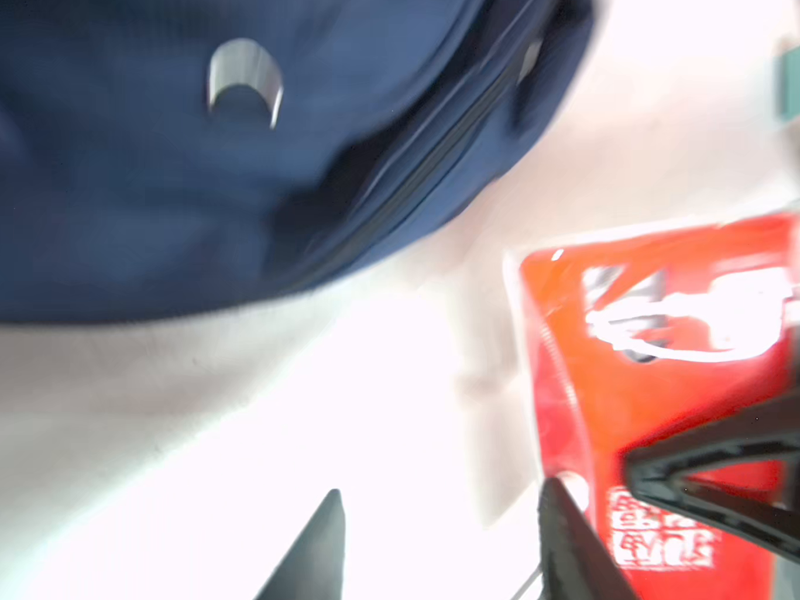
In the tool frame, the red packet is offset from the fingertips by 7.6 cm to the right, 2.3 cm up and 4.7 cm forward.
